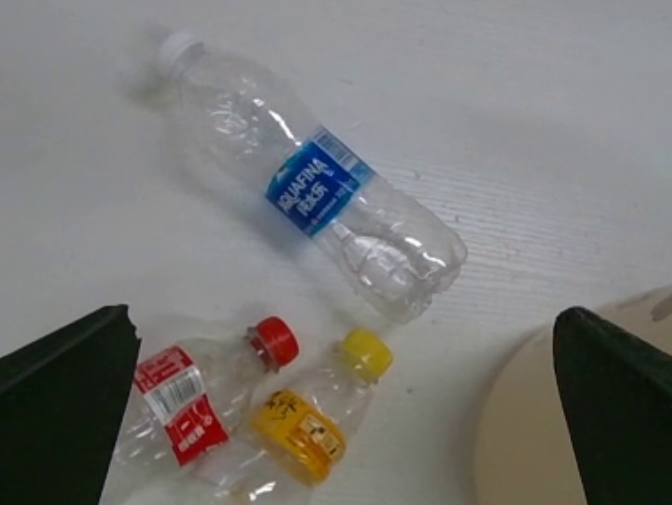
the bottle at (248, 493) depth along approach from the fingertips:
54 millimetres
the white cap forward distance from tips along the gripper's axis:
273 millimetres
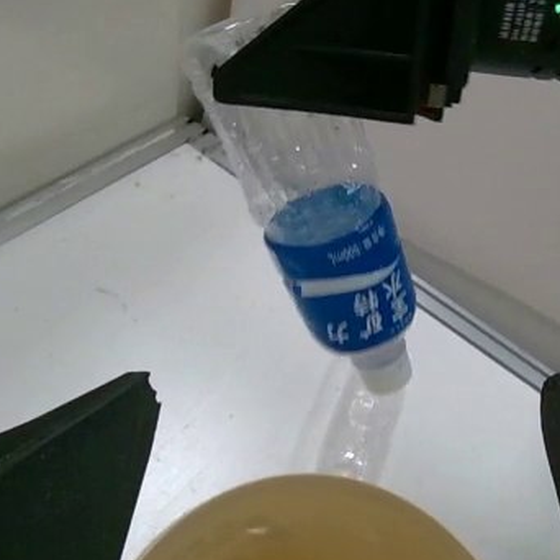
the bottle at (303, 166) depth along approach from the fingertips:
155 millimetres
